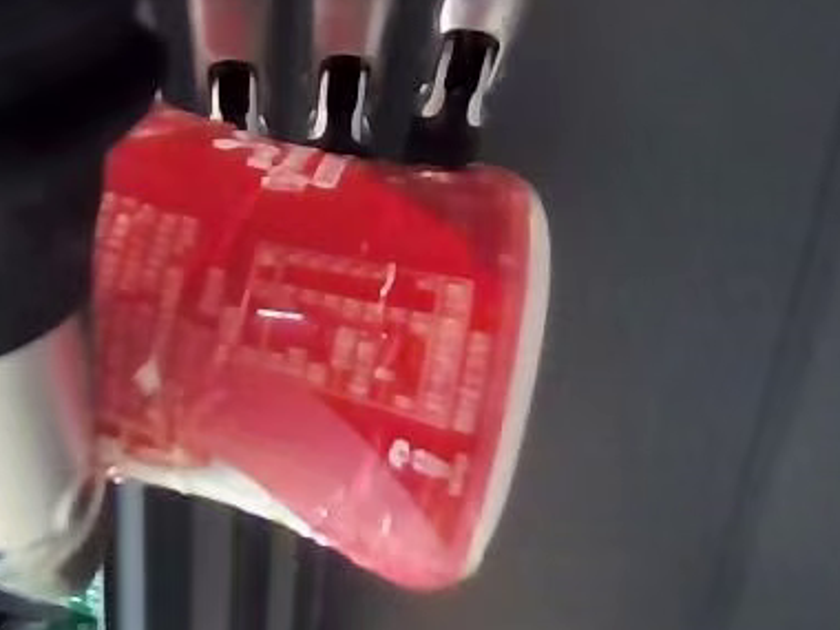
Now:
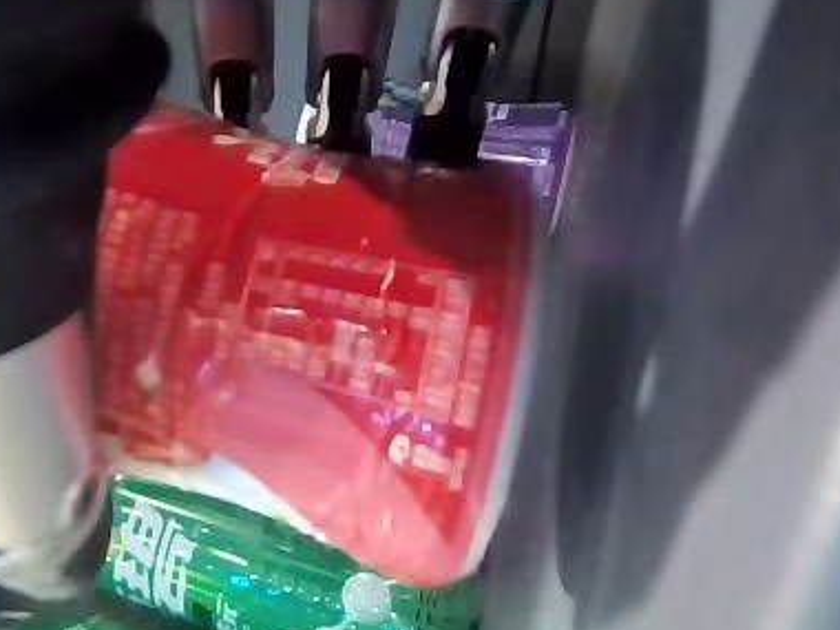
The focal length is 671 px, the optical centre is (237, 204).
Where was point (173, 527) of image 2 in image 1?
hidden
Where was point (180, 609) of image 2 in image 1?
hidden
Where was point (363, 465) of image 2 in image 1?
moved
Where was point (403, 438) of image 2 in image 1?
moved
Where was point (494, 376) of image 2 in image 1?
moved
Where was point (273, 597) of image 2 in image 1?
hidden
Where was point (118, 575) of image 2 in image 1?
hidden
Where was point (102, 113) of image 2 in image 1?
on the gripper
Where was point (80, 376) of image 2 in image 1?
on the gripper
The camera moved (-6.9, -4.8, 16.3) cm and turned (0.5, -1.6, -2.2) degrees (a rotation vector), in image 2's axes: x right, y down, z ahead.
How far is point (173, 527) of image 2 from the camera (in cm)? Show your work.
Same point in image 1: hidden, so can't triangulate
Estimated depth ≈ 25.1 cm
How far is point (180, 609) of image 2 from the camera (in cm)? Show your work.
Same point in image 1: hidden, so can't triangulate
Estimated depth ≈ 24.8 cm
